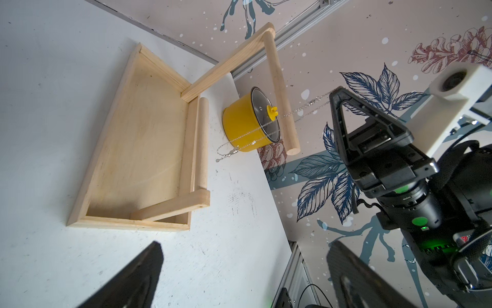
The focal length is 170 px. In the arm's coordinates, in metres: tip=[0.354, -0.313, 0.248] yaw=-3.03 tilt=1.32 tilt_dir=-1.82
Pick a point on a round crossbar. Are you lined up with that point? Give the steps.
Round crossbar: at (281, 88)
Where the gripper would land, going straight down: (83, 273)
Offset right in the image ≈ 0.059 m
Offset up in the image ≈ 0.196 m
Image right, in the arm's axes = (cos(yaw), sin(yaw)) = (cos(-3.03), sin(-3.03)) = (-0.994, -0.111)
Image up, in the arm's axes = (-sin(yaw), cos(yaw)) = (0.111, -0.994)
Move = offset right × image right + offset up × image up = 0.059 × (-0.994, -0.111) + 0.196 × (0.111, -0.994) = (-0.037, -0.201) m
Goal = tip + move = (0.354, -0.313) + (-0.037, -0.201) = (0.317, -0.514) m
Distance to move = √((-0.037)² + (-0.201)²) = 0.204 m
Lined up (within 0.02 m)? 0.204 ≥ 0.02, so no
